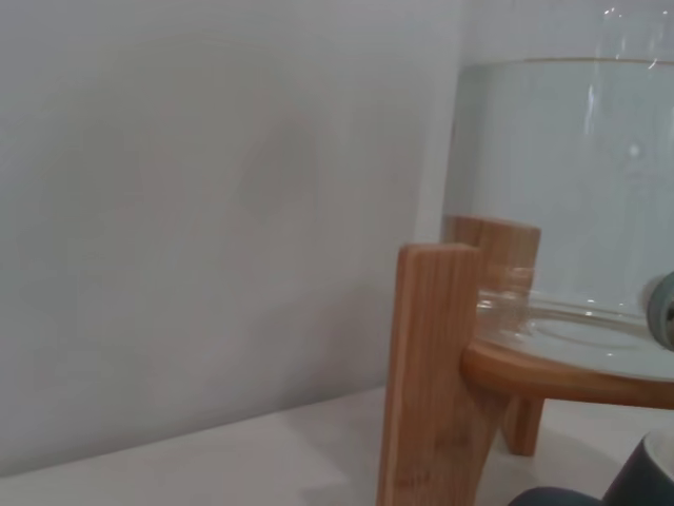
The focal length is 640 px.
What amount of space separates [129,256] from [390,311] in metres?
0.220

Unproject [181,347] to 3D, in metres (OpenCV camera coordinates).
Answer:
(-0.091, 0.056, 0.395)

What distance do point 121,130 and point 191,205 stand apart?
0.058 meters

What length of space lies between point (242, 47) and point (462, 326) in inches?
8.26

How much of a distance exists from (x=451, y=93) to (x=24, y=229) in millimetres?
315

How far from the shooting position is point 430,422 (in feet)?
0.878

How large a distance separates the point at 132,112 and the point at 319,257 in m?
0.164

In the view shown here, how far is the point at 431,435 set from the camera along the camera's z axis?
0.269 meters

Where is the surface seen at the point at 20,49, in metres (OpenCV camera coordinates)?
(-0.143, -0.096, 0.299)

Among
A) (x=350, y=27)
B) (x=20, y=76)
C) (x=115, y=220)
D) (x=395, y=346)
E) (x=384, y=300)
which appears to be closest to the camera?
(x=395, y=346)

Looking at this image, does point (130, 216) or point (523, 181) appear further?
point (130, 216)

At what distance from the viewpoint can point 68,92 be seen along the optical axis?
0.317m

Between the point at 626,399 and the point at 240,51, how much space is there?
267 millimetres

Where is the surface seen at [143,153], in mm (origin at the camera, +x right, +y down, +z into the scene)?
(-101, -56, 349)

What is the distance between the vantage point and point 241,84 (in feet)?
1.230

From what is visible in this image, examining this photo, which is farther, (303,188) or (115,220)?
(303,188)

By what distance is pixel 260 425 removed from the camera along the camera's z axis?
0.410 m

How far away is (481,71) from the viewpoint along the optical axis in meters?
0.281

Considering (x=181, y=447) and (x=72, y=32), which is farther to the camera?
(x=181, y=447)

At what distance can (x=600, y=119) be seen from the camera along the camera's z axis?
25.0 cm

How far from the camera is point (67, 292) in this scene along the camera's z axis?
0.343 metres

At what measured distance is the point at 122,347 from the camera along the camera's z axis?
371 millimetres

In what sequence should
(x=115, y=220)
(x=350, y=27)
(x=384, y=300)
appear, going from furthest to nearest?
(x=384, y=300)
(x=350, y=27)
(x=115, y=220)
